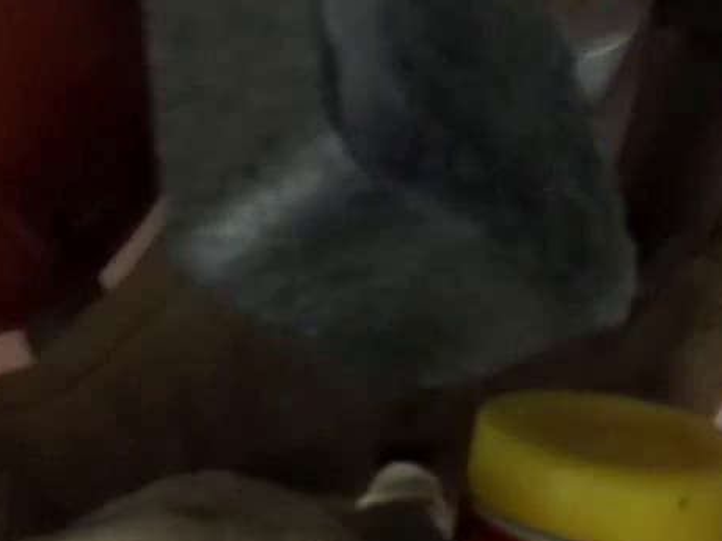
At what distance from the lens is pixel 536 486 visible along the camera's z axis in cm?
14.1

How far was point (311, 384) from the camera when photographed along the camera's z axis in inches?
6.27

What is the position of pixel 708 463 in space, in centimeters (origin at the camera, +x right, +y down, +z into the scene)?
(4.4, 2.4, 14.3)

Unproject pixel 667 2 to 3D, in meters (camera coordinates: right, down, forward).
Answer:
(0.052, -0.045, 0.198)

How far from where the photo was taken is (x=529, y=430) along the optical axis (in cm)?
14.8

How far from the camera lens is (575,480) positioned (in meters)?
0.14

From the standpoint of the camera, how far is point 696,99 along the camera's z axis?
0.622ft

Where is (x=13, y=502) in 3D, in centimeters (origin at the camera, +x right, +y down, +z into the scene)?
(-4.4, 3.0, 14.5)

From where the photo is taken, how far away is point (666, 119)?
7.55 inches

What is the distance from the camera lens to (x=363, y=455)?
0.544 feet

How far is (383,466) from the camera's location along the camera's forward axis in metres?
0.17

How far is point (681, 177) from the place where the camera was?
0.19 m
